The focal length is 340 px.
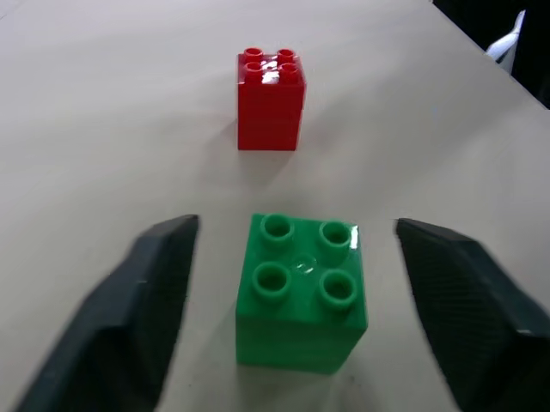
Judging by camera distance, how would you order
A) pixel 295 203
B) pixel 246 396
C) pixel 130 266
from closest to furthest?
1. pixel 130 266
2. pixel 246 396
3. pixel 295 203

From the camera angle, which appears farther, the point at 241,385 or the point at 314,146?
the point at 314,146

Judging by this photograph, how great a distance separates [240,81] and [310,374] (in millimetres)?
134

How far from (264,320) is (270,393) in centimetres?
3.3

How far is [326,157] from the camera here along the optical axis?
0.618 ft

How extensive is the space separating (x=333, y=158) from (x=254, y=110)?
50 mm

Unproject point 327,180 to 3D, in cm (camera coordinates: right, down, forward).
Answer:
(2.7, -1.4, 17.6)

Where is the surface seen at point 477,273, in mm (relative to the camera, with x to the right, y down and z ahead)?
(41, 13, 68)

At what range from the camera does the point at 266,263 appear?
91mm

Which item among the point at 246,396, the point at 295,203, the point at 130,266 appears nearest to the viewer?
the point at 130,266

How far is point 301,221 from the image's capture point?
10.5 cm

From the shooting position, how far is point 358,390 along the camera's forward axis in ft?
0.347

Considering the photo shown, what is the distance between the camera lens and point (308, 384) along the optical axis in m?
0.108

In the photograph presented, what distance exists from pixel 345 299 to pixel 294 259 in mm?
19

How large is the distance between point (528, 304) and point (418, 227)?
0.034 meters

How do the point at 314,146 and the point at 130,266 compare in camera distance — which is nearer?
the point at 130,266

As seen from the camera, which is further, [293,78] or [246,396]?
[293,78]

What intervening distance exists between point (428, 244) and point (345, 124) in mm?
135

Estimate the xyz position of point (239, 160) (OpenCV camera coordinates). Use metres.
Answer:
(-0.020, -0.026, 0.185)

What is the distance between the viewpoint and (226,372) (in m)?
0.108

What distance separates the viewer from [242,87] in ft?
0.546

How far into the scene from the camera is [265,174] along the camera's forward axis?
0.178m

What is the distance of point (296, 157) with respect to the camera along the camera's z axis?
0.188 metres
